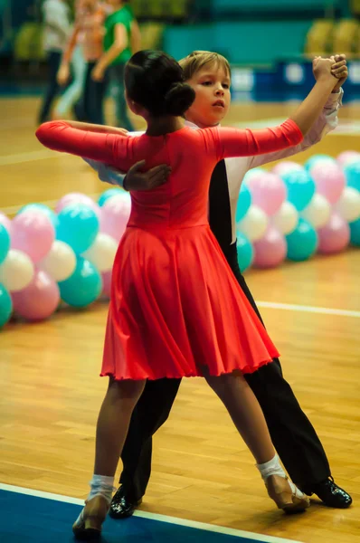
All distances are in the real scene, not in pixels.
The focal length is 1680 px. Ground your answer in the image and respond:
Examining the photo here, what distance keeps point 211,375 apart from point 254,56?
27.4 meters

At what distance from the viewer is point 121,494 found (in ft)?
15.2

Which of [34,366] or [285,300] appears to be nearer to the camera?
[34,366]

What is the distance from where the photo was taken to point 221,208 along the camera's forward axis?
4487 mm

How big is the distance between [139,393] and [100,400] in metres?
2.20

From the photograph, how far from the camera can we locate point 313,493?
479 cm

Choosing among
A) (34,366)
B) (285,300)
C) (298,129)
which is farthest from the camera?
(285,300)

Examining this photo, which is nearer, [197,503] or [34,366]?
[197,503]

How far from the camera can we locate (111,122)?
2021cm

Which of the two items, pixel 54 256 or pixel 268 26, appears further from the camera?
pixel 268 26

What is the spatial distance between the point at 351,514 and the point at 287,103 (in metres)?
20.5

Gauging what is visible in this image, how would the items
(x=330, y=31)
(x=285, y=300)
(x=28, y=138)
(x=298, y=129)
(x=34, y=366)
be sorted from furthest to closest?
(x=330, y=31) > (x=28, y=138) > (x=285, y=300) > (x=34, y=366) > (x=298, y=129)

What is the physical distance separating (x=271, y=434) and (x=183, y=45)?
1040 inches

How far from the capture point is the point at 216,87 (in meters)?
4.41

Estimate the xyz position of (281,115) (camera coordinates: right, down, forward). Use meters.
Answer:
(1.31, -2.00, 21.57)

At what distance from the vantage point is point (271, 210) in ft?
32.1

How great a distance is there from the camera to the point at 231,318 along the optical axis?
420 cm

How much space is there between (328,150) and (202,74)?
39.6 feet

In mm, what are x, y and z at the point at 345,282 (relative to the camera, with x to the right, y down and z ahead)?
(911, 62, 9281)

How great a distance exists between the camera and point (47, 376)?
22.5 feet

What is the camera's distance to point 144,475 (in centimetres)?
467

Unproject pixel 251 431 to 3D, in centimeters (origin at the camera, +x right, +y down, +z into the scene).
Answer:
(18, 41, 427)

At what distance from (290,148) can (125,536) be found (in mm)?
1096
